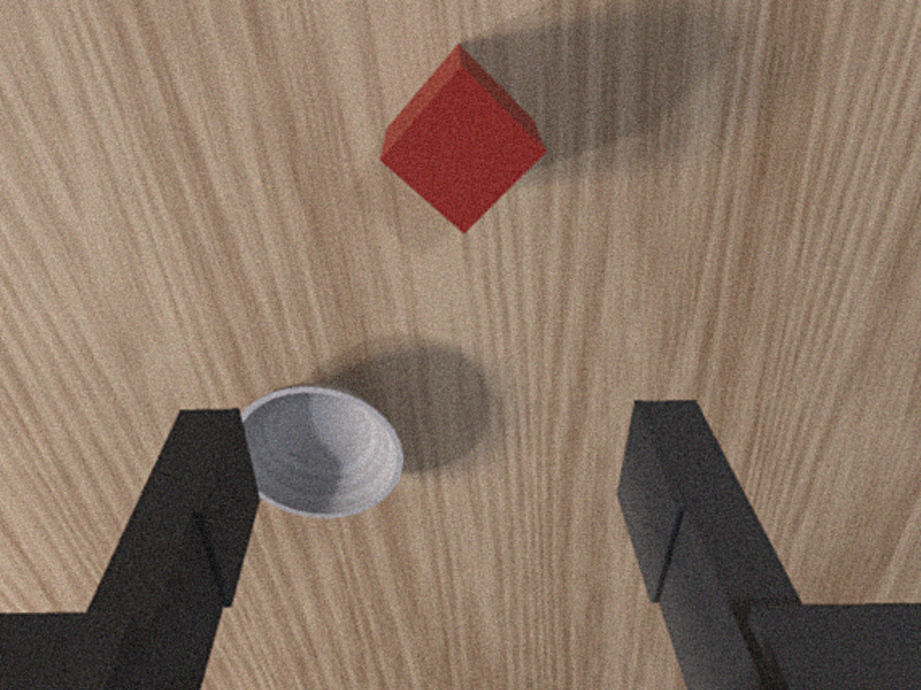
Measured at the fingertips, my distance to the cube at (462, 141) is 0.151 m.
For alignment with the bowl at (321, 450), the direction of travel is left.
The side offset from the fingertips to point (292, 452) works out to 0.066 m left.
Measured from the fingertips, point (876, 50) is 0.241 m away.
